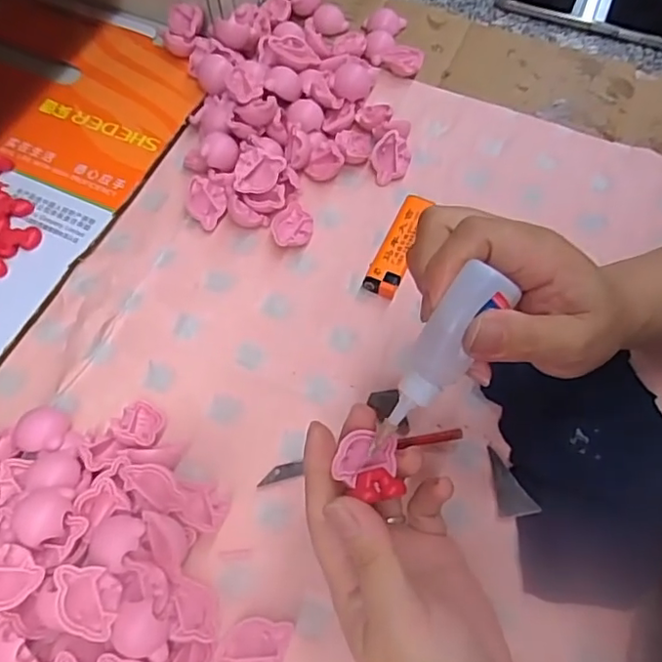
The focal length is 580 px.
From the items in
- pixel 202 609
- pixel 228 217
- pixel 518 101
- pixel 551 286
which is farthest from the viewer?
pixel 518 101

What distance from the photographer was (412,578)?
0.869ft

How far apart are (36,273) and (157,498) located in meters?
0.180

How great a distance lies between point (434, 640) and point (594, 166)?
0.359 m

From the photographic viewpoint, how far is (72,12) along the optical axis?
0.492 metres

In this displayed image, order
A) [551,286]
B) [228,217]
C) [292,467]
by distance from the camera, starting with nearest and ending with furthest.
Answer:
[551,286]
[292,467]
[228,217]

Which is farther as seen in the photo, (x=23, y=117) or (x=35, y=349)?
(x=23, y=117)

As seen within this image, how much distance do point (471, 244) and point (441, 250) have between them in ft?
0.040

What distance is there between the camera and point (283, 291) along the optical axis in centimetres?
39.3

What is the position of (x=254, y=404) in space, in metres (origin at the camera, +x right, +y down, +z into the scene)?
(-0.047, 0.045, 0.355)

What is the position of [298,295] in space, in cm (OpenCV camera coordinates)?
(-2.2, -2.4, 39.2)

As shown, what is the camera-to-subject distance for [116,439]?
0.328 metres

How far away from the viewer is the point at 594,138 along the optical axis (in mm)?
451

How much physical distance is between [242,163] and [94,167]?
11.4 cm

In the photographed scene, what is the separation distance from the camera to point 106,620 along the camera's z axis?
27.3cm

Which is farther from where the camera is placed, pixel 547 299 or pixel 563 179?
pixel 563 179

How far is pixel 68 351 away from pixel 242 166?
16.5 centimetres

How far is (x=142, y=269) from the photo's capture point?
39.4 cm

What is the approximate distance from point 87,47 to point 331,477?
0.415 meters

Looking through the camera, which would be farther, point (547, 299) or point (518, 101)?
point (518, 101)

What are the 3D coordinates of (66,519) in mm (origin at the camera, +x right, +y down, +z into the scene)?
(-133, 95, 293)

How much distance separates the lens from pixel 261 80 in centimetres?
43.1

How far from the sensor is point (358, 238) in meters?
0.413
